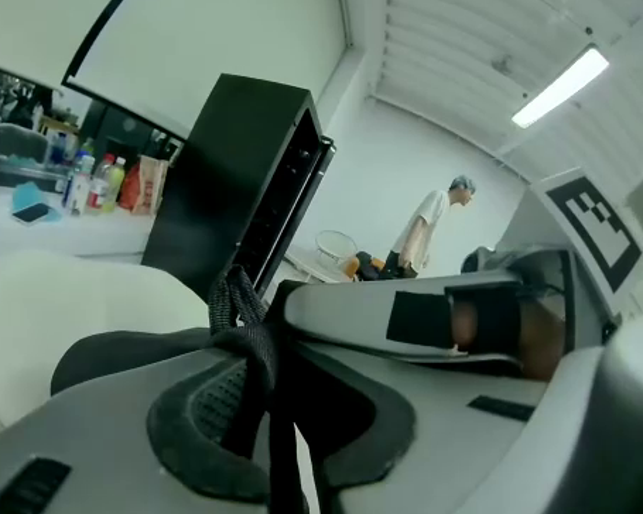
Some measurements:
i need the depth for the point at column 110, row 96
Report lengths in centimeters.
Approximately 36.0 centimeters.

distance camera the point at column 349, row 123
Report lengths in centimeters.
I'd estimate 237.2 centimeters.

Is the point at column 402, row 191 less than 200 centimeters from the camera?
nope

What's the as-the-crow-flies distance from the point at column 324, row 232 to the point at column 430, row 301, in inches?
The distance is about 106.3 inches.

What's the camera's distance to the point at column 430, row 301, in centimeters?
8.5 centimeters or so.

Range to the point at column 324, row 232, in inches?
The depth is 108.8 inches.

